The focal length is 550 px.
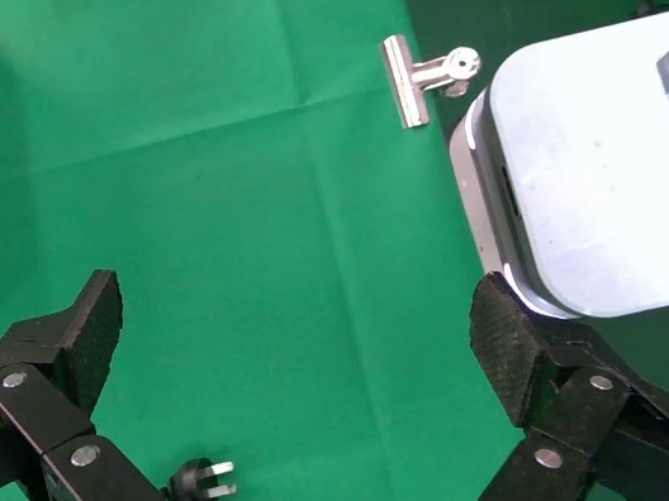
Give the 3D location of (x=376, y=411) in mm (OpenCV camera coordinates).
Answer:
(30, 120, 413)

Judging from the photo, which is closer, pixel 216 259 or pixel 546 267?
pixel 546 267

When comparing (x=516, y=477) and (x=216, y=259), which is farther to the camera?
(x=216, y=259)

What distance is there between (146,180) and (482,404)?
0.309 m

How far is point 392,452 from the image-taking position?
0.409 m

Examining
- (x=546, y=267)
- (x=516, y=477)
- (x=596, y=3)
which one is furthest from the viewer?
(x=596, y=3)

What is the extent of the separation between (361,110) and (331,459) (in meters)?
0.272

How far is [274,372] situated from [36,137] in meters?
0.273

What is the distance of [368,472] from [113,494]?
35.9 cm

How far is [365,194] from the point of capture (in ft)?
1.445

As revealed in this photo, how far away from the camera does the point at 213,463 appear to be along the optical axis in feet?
1.299

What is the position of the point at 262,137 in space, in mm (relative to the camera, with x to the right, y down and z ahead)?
(-59, -91, 442)

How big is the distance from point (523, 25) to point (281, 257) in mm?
348

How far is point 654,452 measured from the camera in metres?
0.106

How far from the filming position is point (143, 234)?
0.421 metres

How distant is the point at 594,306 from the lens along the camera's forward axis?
34.6 centimetres

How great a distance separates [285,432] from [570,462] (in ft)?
1.120

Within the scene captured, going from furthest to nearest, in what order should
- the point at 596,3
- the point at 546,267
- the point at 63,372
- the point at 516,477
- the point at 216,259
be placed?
the point at 596,3, the point at 216,259, the point at 546,267, the point at 63,372, the point at 516,477

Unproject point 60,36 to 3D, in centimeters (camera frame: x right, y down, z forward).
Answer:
(-23.2, -18.3, 44.3)

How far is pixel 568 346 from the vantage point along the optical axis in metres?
0.128

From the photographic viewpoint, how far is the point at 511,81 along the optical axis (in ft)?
1.180

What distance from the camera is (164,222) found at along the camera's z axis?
0.424 m
